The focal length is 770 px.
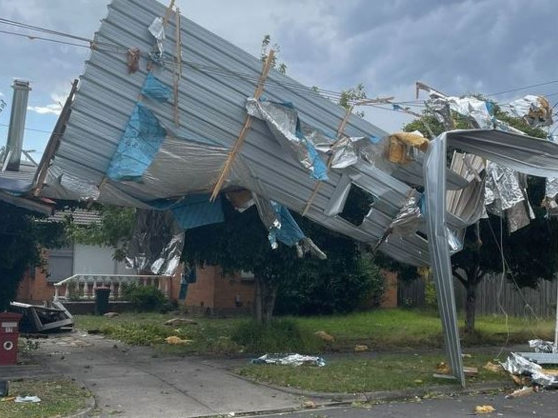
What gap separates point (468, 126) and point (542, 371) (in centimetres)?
545

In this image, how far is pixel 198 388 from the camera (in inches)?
486

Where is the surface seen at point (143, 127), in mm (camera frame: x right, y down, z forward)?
(-2243, -1350, 12763)

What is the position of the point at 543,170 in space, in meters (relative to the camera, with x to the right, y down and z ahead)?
(4.73, -0.68, 13.85)

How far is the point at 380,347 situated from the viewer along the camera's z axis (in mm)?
17902

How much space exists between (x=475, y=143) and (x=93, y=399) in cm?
772

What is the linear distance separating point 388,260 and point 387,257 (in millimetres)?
709

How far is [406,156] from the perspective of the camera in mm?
14645

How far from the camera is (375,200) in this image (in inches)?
581

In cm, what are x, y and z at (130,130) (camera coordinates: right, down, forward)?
(-245, -130, 1275)

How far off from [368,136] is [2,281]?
7517mm

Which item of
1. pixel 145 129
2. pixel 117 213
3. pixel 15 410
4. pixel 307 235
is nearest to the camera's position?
pixel 15 410

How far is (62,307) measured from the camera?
20425 millimetres

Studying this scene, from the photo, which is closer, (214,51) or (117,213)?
(214,51)

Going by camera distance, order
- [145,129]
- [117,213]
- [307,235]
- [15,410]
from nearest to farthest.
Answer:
[15,410]
[145,129]
[307,235]
[117,213]

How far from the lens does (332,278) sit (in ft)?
79.5

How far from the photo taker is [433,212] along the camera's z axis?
12755 millimetres

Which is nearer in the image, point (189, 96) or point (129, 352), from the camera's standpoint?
point (189, 96)

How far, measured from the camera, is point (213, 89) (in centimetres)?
1338

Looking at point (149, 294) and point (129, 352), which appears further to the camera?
point (149, 294)

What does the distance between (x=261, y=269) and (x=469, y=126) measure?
17.5 feet

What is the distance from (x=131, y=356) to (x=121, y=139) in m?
5.07

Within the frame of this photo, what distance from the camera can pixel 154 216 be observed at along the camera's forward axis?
1564 centimetres
